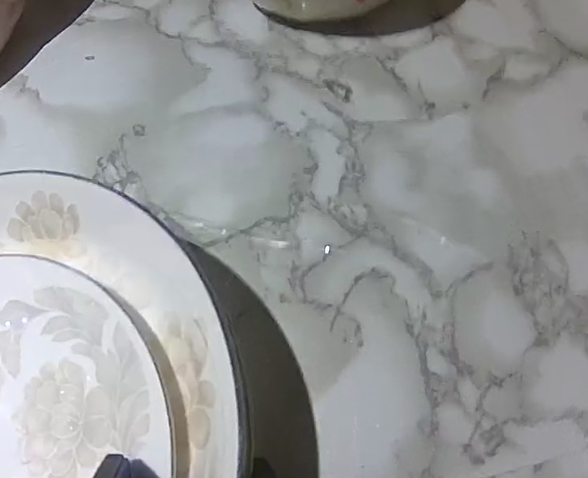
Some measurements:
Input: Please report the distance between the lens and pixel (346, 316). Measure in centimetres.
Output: 20.2 cm
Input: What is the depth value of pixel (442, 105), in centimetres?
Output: 24.4 cm
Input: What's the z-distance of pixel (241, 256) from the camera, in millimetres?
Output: 221 mm
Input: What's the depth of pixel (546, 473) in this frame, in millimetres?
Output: 164 mm
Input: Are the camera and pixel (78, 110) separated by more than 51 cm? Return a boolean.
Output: false
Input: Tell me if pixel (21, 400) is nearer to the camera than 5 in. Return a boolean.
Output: false
